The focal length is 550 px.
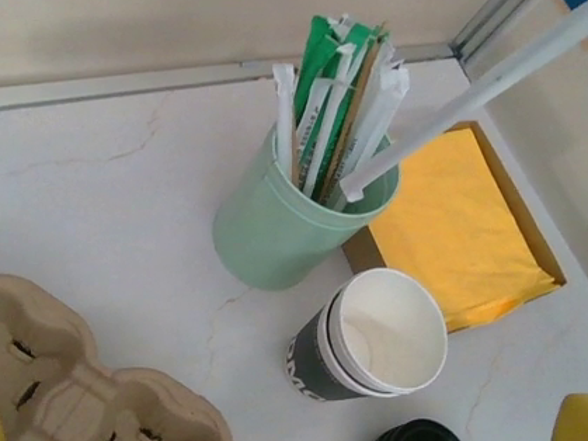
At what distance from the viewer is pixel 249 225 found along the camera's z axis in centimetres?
44.3

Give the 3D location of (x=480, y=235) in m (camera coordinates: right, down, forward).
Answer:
(0.198, 0.016, 0.595)

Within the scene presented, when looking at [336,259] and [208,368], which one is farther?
[336,259]

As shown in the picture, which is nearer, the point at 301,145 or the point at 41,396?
the point at 41,396

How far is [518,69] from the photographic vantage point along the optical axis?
233 mm

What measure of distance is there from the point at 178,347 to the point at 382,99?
0.840ft

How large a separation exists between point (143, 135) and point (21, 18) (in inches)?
5.69

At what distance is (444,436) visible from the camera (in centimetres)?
46.9

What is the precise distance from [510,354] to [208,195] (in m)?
0.36

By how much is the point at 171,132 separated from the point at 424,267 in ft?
0.93

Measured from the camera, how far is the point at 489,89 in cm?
24.8

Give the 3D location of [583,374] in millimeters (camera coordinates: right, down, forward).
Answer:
(318, 169, 619)

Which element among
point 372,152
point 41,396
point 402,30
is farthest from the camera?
point 402,30

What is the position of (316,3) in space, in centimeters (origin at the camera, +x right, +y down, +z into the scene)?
(2.5, -24.1, 61.4)

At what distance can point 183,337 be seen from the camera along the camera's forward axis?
0.46 metres

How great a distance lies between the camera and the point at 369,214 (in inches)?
15.48

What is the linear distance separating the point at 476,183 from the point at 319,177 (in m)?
0.25

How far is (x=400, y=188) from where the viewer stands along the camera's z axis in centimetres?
57.5

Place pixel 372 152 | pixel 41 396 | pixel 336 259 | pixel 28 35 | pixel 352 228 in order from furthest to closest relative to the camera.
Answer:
pixel 336 259 > pixel 28 35 > pixel 372 152 > pixel 352 228 > pixel 41 396

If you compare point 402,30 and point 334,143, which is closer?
point 334,143

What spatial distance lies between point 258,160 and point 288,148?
0.03 m

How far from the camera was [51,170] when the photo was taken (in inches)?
18.83

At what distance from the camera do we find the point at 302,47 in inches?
26.74
